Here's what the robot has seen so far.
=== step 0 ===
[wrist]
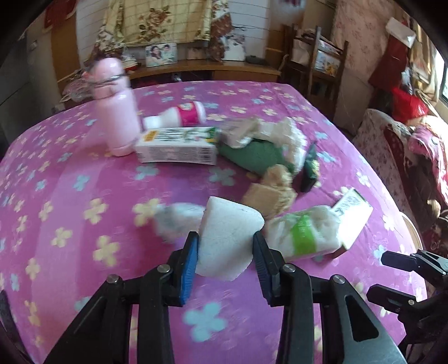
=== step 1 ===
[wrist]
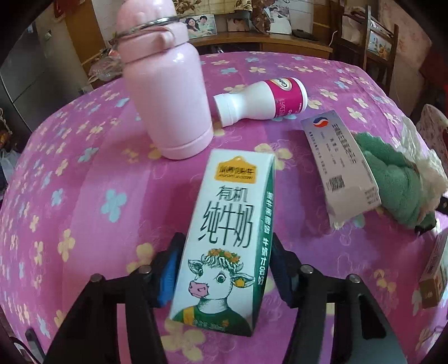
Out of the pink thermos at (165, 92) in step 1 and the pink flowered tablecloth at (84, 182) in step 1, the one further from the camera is the pink flowered tablecloth.
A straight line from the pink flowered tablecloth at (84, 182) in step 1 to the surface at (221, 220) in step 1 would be 0.21 meters long.
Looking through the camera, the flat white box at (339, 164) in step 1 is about 0.12 meters away.
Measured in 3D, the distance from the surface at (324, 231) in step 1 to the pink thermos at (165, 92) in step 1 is 0.17 meters.
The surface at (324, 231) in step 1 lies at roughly 0.12 meters from the camera.
